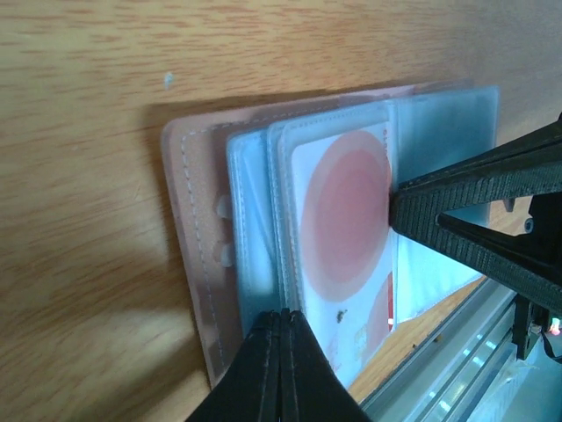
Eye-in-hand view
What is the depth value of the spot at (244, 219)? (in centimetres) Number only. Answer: 8.4
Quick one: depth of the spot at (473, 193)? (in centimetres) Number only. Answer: 11.0
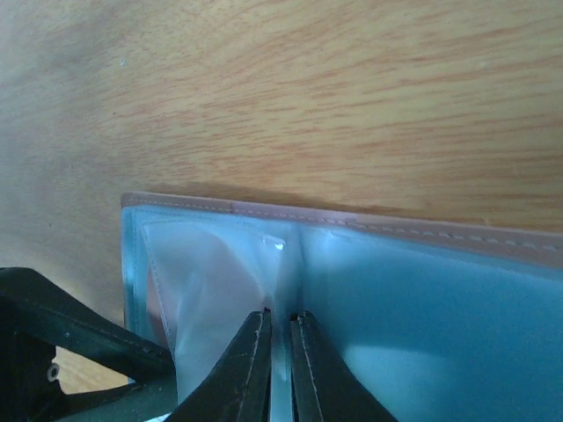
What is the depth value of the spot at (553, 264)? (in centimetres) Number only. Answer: 6.4
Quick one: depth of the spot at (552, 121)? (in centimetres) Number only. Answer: 6.3
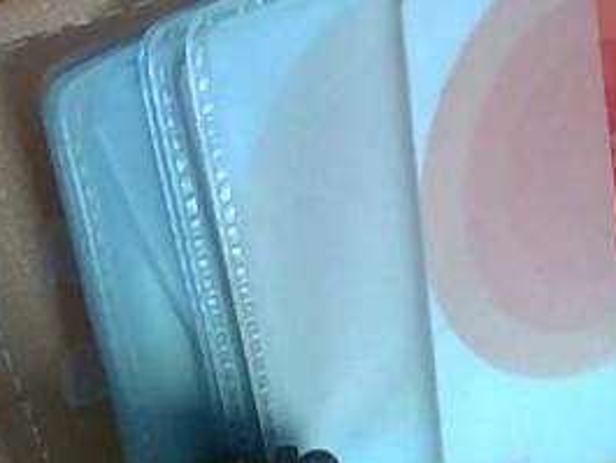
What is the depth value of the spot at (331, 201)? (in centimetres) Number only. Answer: 9.1
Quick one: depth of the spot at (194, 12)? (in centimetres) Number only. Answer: 7.8
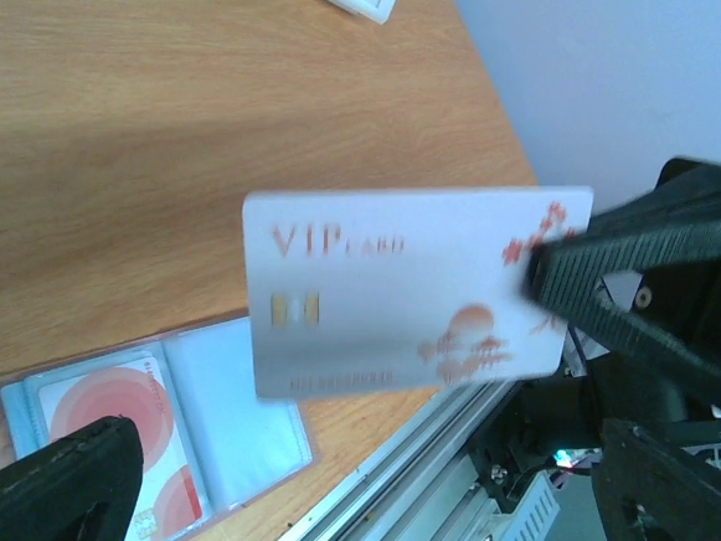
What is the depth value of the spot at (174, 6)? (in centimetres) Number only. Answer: 33.6
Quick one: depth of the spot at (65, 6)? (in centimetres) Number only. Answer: 28.4
